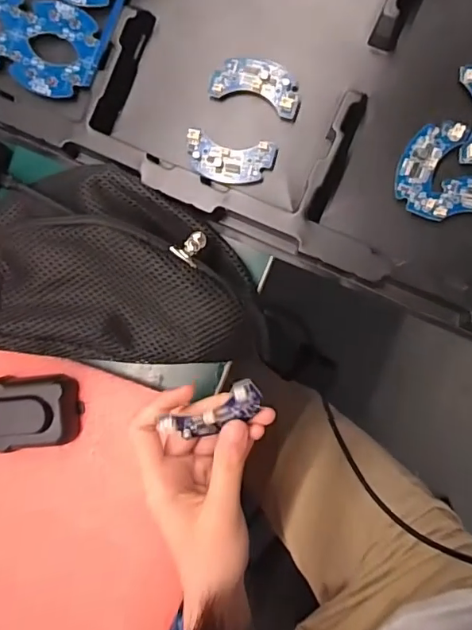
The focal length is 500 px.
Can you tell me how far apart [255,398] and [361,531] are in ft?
1.043

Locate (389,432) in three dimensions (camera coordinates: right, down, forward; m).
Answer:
(0.330, 0.251, 1.073)

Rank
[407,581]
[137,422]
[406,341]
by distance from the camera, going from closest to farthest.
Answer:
1. [137,422]
2. [407,581]
3. [406,341]

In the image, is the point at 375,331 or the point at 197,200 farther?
the point at 375,331

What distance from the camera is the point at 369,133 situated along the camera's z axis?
1.144ft

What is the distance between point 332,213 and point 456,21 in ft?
0.499

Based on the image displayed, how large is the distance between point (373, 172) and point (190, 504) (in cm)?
25.0

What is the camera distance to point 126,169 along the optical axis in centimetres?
34.8

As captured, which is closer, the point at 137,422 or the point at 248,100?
the point at 137,422

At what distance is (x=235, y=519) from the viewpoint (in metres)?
0.292

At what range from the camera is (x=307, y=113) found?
354 mm

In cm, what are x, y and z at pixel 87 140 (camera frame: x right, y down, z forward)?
(-10.5, -12.2, 35.1)

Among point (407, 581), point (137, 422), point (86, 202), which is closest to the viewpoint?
point (137, 422)

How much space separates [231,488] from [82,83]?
0.306m

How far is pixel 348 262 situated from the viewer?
1.079ft

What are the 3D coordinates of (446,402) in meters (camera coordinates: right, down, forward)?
(0.405, 0.169, 0.964)

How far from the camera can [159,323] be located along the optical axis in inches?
13.33

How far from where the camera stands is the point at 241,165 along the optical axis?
1.169 ft

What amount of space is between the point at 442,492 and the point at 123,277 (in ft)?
3.014

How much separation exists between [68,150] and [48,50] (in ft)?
0.264

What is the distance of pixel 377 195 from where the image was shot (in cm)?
34.9

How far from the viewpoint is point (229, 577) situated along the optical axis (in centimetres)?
29.3

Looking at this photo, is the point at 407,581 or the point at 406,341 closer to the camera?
the point at 407,581
